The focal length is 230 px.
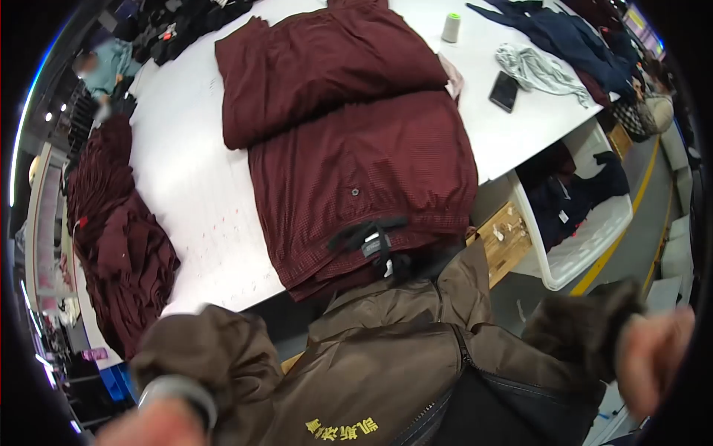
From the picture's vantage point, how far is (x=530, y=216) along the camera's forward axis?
597mm

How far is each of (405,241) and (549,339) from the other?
29.6cm

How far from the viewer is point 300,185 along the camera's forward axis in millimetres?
430

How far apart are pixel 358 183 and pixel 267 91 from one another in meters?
0.296

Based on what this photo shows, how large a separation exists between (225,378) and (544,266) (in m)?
0.841

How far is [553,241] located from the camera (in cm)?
91.6

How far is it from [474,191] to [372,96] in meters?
0.290

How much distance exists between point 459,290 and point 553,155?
1047 millimetres

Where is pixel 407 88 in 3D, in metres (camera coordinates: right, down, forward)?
(0.109, -0.304, 0.446)

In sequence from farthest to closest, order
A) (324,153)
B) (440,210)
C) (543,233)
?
(543,233) > (324,153) > (440,210)

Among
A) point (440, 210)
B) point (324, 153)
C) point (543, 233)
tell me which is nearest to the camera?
point (440, 210)

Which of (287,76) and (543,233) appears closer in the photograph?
(287,76)

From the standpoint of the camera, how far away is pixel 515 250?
610 mm

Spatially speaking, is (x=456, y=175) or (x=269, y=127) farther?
(x=269, y=127)

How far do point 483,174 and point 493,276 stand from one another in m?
0.351

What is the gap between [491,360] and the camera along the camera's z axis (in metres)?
0.193

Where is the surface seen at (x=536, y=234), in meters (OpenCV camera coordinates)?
(0.577, 0.040, 0.582)

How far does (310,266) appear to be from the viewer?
0.387 m

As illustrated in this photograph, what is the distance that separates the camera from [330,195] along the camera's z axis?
412 mm

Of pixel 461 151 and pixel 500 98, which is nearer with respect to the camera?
pixel 461 151

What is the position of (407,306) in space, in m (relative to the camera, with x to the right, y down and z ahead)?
(0.088, 0.154, 0.396)

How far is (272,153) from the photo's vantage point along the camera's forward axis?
466 mm

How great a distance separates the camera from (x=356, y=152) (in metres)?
0.431
